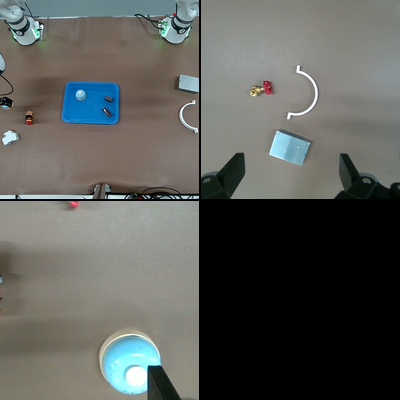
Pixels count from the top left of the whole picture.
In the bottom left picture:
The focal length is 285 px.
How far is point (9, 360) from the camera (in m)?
0.308
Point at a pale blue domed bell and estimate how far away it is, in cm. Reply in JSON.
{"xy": [128, 362], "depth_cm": 27.5}
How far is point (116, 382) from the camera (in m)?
0.279
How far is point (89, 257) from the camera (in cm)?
29.6
